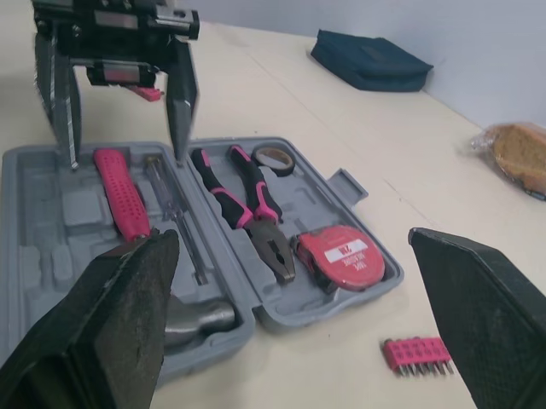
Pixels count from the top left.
Prompt: What is the distance between the camera and the thin screwdriver near column 178, row 221?
[A] 13.3 cm
[B] 7.4 cm
[C] 24.0 cm
Response: [C]

Prompt: What distance is the spot at column 496, row 271 from the camera at?
[A] 15.5 cm
[B] 6.4 cm
[C] 10.0 cm
[D] 24.1 cm
Response: [B]

Prompt: Of the spot at column 309, row 290 and the spot at column 154, row 354, which is a longer way from the camera?
[A] the spot at column 154, row 354
[B] the spot at column 309, row 290
Response: [B]

Prompt: From the camera, how far is the spot at column 51, row 66?
[A] 16.4 cm
[B] 7.6 cm
[C] 35.4 cm
[D] 76.4 cm
Response: [A]

Prompt: What's the z-distance of the spot at column 35, row 315 from the camera?
[A] 16.8 cm
[B] 26.9 cm
Response: [A]

Prompt: Please report the distance between the lens and the spot at column 275, row 77.
[A] 27.4 cm
[B] 39.2 cm
[C] 56.1 cm
Response: [C]

Prompt: I need to know if the spot at column 232, row 160 is closer than 50 cm to the camera.
[A] Yes
[B] No
Response: [A]

